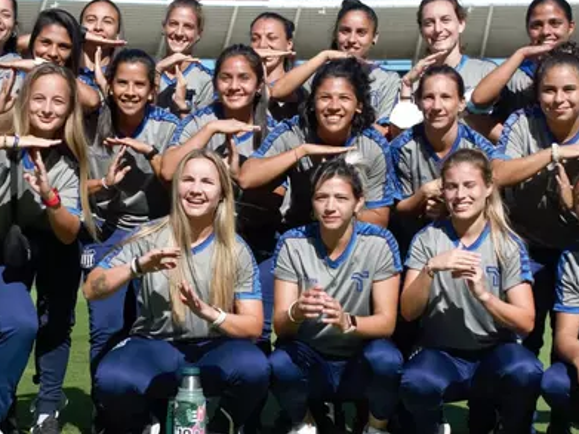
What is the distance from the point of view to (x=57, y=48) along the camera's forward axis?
17.0ft

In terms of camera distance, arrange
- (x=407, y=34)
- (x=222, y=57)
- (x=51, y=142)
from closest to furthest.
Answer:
(x=51, y=142) → (x=222, y=57) → (x=407, y=34)

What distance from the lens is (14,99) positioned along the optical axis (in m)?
4.52

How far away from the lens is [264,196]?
5.06m

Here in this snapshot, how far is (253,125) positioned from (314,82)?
1.52 feet

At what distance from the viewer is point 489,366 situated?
4401mm

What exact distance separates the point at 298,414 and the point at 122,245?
3.53ft

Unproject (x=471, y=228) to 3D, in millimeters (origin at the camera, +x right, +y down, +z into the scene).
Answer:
(799, 48, 4570)

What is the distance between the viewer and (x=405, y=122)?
5201 mm

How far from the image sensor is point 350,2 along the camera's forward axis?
5.74 m

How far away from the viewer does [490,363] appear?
4.40 metres

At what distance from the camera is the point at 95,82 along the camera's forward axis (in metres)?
5.48

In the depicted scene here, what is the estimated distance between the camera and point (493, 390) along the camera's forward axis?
4.38 m

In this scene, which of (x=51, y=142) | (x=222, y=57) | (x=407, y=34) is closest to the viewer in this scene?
(x=51, y=142)

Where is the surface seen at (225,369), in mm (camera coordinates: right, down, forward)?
(-271, 637, 4266)

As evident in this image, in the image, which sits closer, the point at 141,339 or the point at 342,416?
the point at 141,339

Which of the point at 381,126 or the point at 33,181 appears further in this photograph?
the point at 381,126

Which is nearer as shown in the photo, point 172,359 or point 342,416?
point 172,359

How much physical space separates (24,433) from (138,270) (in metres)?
1.23

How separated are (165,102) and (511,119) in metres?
2.09

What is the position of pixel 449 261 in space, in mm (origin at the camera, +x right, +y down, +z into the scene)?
(641, 176, 4178)

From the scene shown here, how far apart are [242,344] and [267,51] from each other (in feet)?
6.53

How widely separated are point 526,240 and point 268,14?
6.35 ft
